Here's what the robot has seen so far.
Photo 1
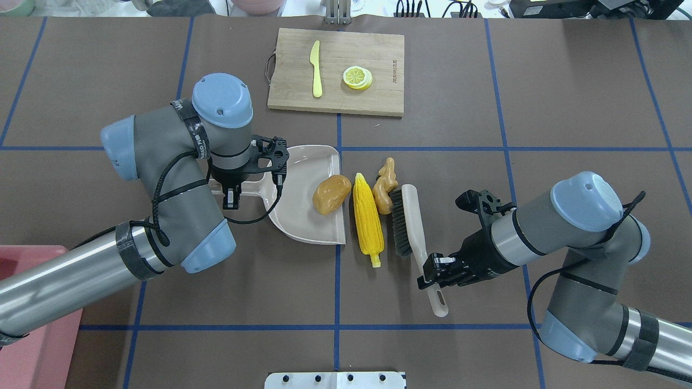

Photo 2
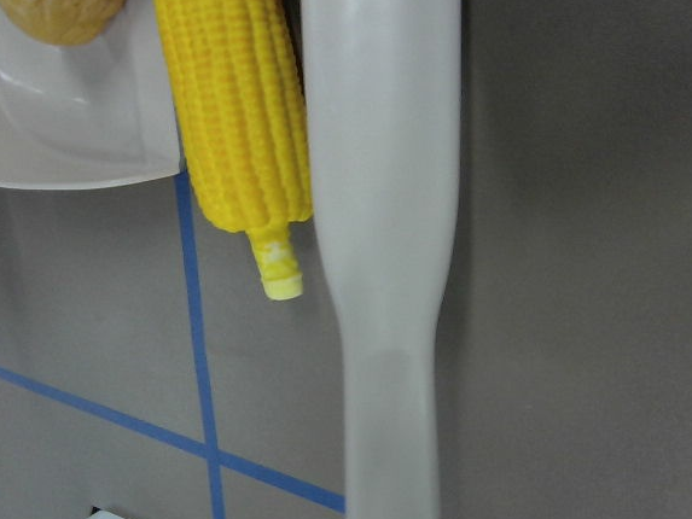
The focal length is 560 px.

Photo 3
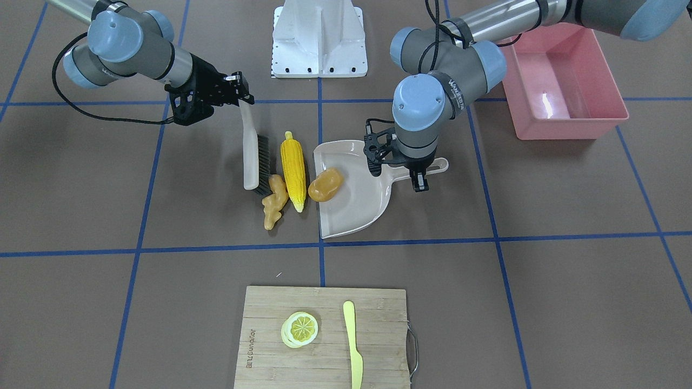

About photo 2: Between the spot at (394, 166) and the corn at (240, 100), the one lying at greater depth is the corn at (240, 100).
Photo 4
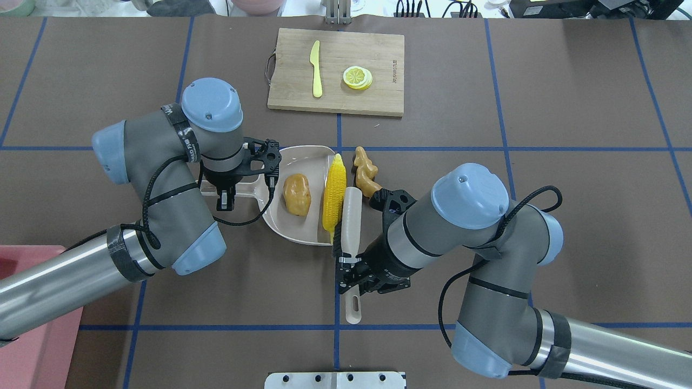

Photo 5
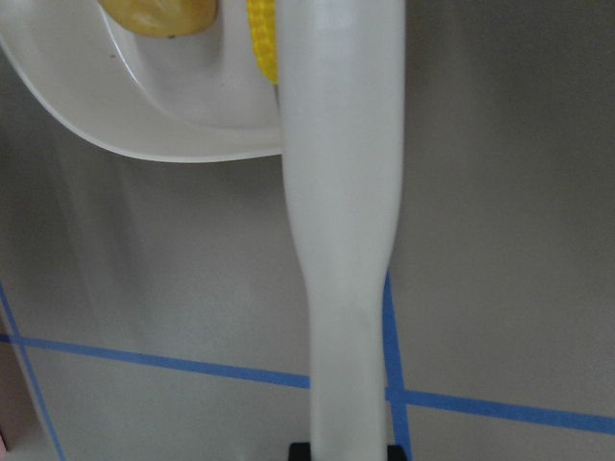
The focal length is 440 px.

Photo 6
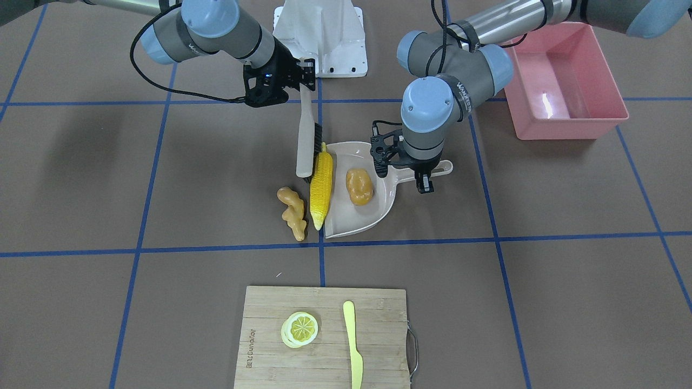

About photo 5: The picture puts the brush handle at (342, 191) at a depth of 108 mm.
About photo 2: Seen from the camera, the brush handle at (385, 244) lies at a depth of 115 mm.
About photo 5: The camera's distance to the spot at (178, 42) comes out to 256 mm.
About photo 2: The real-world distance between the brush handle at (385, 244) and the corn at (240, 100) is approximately 108 mm.
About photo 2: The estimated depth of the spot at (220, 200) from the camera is 202 mm.
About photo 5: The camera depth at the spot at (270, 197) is 270 mm.
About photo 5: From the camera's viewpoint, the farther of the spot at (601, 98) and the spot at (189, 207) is the spot at (189, 207).
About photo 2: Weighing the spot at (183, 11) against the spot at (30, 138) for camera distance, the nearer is the spot at (183, 11).
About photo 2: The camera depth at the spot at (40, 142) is 320 mm.
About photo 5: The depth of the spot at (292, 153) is 112 mm.
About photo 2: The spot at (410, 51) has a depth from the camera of 111 mm.
